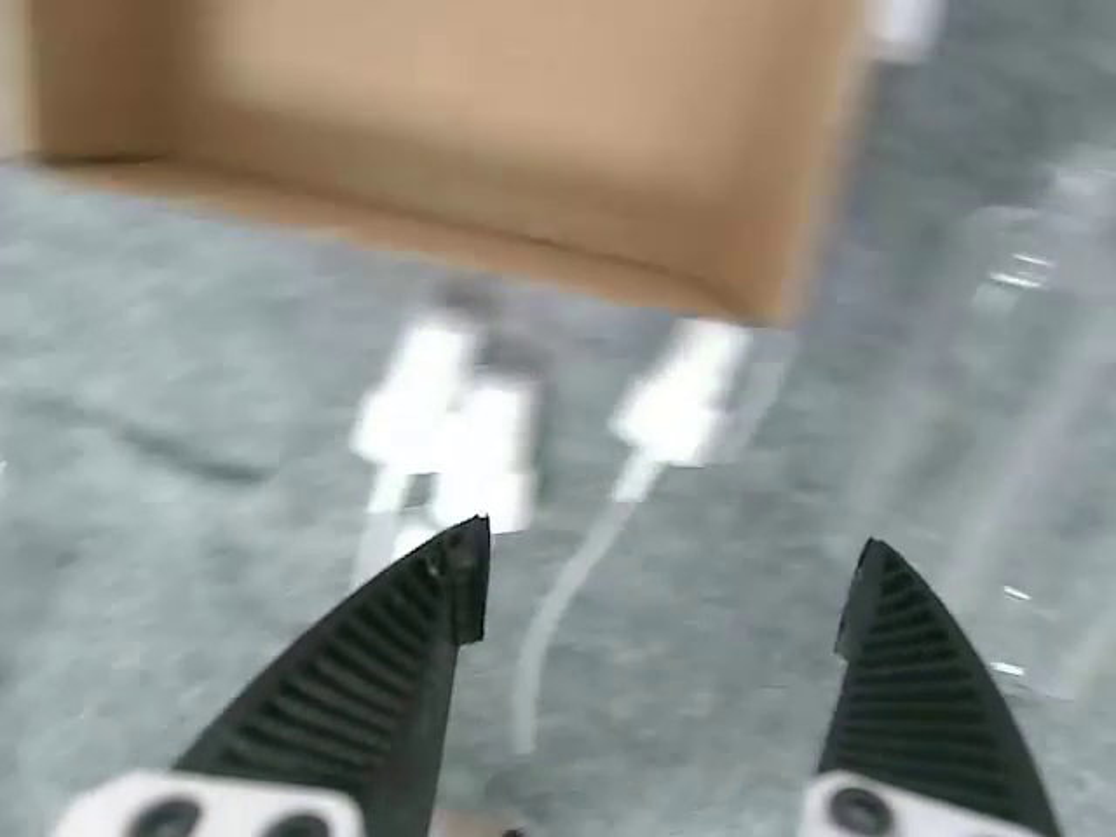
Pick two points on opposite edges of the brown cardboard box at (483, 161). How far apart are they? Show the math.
Physical span ≈ 15.7 cm
Edges: (42, 161), (839, 161)
Span in the image = 839 − 42 = 797 px
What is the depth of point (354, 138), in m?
0.194
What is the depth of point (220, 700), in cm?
24.7
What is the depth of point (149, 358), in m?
0.213
